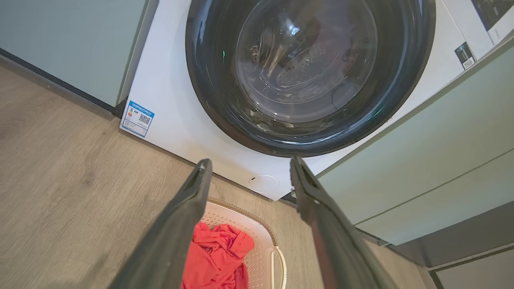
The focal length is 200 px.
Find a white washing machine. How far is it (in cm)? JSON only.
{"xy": [275, 79], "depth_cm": 46.5}
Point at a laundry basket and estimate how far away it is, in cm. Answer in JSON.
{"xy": [218, 215], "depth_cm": 49.7}
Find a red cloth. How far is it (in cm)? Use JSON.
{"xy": [215, 270], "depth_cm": 43.7}
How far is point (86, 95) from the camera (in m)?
0.518
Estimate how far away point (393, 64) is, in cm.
39.3
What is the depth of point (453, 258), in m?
1.165
